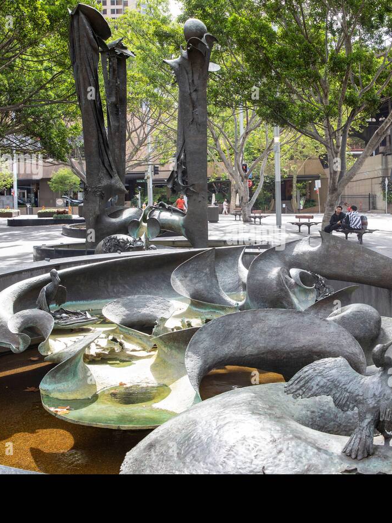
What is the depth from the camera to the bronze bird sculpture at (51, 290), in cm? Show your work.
Opposite edges: (57, 270), (37, 308)
Physical size across the view ~ 37.7 cm
Size in pixels = sqrt((57 - 37)**2 + (308 - 270)**2) = 43 px
Focal length ~ 590 px
Depth = focal length * physical size / size in pixels = 590 * 37.7 / 43 = 517.3 cm
